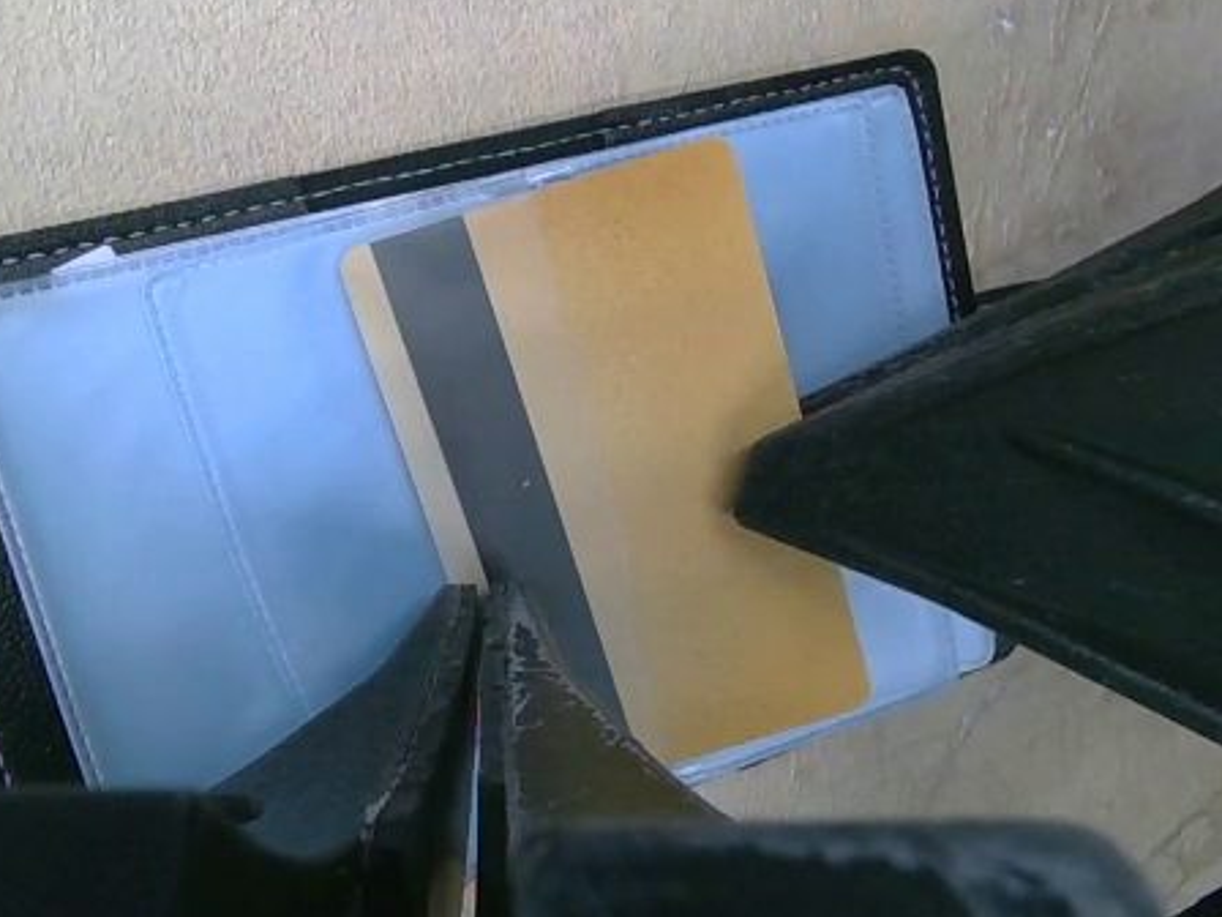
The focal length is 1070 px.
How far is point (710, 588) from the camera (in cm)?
15.6
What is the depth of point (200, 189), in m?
0.137
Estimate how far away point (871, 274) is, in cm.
16.1
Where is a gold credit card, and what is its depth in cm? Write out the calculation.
Position in the image: (571, 339)
Opposite edges: (532, 194), (703, 755)
Apparent span = sqrt((703 - 532)**2 + (755 - 194)**2) = 586 px
True span ~ 8.7 cm
Distance from the camera = focal length * true span / apparent span = 1070 * 8.7 / 586 = 15.9 cm
